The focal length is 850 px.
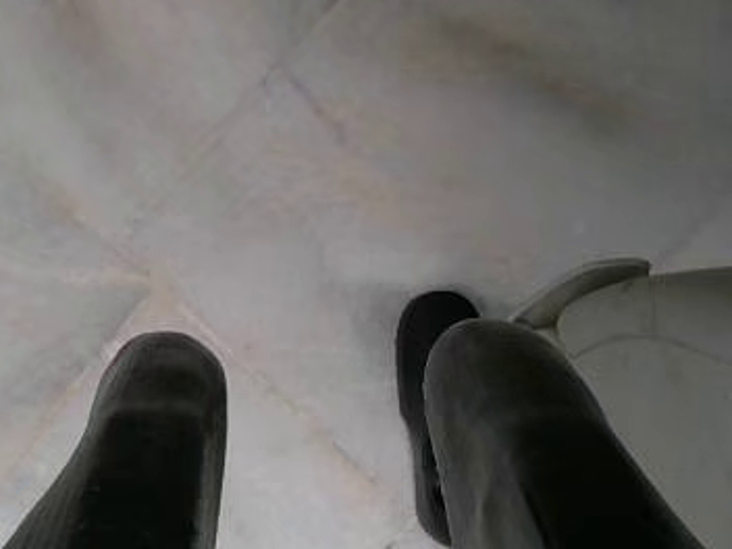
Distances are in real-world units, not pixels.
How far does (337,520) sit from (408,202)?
249mm

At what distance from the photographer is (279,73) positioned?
0.642m

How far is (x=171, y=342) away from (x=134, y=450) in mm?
27

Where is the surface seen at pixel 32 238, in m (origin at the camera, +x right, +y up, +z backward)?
(-0.258, 0.028, -0.628)

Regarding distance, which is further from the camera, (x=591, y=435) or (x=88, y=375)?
(x=88, y=375)

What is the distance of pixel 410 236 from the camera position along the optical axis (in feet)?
2.123

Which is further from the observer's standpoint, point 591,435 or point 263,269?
point 263,269

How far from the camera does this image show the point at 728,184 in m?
0.664

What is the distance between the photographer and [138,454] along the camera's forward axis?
7.1 centimetres

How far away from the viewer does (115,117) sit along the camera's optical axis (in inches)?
24.90

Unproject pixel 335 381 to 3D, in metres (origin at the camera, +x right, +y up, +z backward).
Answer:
(-0.024, -0.082, -0.642)

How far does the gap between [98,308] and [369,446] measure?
0.765 feet

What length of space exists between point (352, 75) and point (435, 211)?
4.72 inches

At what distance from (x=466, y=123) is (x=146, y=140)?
243 mm

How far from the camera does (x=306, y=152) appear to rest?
2.109 ft

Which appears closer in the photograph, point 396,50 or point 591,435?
point 591,435

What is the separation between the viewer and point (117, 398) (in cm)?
8.2

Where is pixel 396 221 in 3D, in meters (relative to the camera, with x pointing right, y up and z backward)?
(0.021, 0.040, -0.647)

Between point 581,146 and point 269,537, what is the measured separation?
0.380 metres

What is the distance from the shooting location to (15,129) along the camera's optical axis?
62.7 centimetres

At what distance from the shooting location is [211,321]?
636mm
